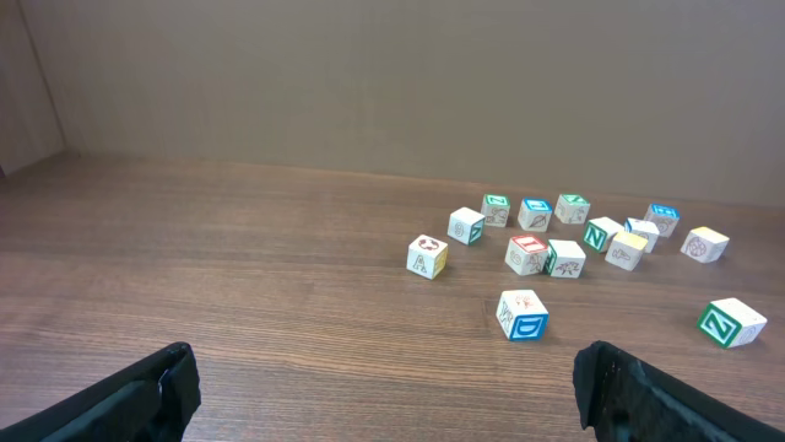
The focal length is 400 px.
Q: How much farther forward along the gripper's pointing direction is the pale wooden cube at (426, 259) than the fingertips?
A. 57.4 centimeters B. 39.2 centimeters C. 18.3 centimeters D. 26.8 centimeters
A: D
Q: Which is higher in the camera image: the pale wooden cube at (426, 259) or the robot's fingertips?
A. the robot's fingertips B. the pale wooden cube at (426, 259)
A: B
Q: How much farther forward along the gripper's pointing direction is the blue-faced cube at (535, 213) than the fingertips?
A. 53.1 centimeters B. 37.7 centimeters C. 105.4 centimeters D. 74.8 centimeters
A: B
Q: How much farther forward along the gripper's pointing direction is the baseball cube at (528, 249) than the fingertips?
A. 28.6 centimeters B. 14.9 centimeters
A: A
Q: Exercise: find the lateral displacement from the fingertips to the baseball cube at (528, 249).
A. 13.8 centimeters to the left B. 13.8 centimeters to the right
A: B
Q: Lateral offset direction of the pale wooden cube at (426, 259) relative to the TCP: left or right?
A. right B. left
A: A
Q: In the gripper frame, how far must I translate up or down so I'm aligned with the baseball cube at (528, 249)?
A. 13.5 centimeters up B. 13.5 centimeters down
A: B
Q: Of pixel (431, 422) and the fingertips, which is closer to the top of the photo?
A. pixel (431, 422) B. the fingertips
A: B
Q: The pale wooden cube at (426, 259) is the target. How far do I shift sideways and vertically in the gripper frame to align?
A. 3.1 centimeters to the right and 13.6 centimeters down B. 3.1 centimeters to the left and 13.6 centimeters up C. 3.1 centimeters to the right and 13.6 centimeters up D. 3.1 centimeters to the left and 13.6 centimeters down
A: A
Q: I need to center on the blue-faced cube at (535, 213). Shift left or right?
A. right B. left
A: A
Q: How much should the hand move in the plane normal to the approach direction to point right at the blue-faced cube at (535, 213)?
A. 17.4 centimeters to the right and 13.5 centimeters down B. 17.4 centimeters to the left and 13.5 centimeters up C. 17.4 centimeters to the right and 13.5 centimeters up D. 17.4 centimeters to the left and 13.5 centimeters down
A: A
